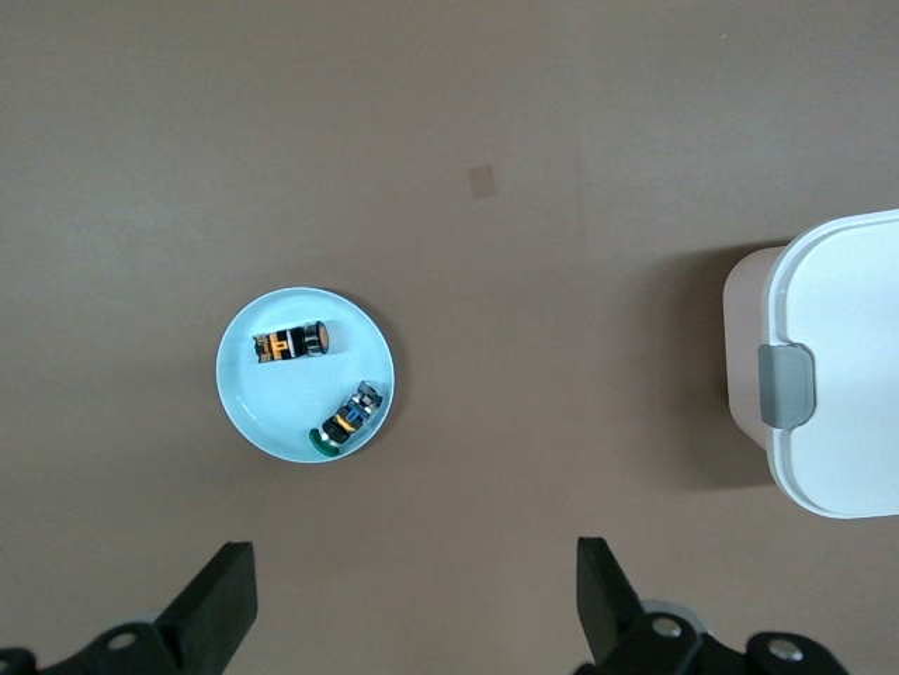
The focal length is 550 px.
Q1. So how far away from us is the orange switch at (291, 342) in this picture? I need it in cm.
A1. 53.3cm.

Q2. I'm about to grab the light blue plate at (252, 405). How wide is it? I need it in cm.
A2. 18.6cm.

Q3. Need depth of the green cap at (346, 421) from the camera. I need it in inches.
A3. 21.5in.

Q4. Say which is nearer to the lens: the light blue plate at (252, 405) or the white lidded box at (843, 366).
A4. The white lidded box.

